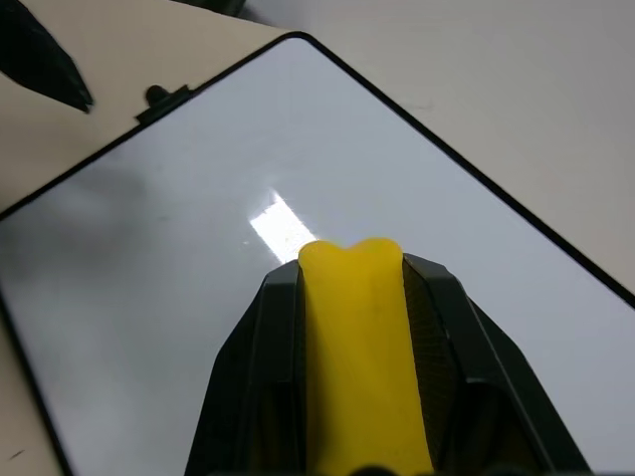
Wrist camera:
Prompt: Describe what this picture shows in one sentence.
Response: Black gripper fingers with a yellow piece between them are seen over a shiny whiteboard with a black edge, which lies on a beige surface.

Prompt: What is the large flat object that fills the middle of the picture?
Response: A whiteboard with a black edge

Prompt: Please identify which of the spot at (293, 423) and the spot at (391, 271) is nearest the camera. Tell me briefly.
Response: Pretty sure it's the spot at (293, 423).

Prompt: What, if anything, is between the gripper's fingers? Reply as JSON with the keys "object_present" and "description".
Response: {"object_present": true, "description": "a yellow object with two rounded bumps at its end"}

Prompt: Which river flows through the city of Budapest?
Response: The Danube

